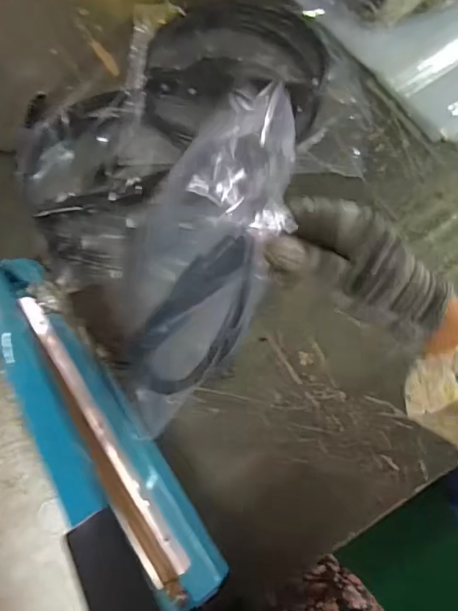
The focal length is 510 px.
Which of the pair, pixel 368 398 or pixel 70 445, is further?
pixel 368 398

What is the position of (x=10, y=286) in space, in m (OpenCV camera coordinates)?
(-0.220, -0.020, 0.496)

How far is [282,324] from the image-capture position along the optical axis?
1.929ft

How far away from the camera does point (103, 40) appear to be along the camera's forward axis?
661 mm

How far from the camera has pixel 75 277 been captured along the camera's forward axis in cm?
58.2

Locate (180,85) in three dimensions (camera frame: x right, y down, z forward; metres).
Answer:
(-0.062, -0.272, 0.615)

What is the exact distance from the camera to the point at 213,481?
0.57 metres

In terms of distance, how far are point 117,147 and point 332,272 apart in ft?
1.26

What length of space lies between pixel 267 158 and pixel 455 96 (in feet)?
1.05

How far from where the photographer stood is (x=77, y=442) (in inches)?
15.32

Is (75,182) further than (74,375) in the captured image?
Yes

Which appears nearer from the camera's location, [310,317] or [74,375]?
[74,375]

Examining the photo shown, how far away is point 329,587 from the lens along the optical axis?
0.56 m

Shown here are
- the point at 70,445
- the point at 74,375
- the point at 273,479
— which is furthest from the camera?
the point at 273,479

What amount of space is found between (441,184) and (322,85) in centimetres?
19.0

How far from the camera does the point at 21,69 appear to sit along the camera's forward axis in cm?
65.0

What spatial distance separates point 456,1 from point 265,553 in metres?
0.72

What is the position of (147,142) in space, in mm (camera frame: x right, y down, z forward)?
(-101, -199, 604)

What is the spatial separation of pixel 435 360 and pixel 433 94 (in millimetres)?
454

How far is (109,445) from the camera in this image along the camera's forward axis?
47.7 centimetres

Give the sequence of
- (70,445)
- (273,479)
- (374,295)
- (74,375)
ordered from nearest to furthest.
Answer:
(374,295), (70,445), (74,375), (273,479)

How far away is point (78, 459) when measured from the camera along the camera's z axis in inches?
14.93

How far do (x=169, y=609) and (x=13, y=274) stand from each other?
339 millimetres
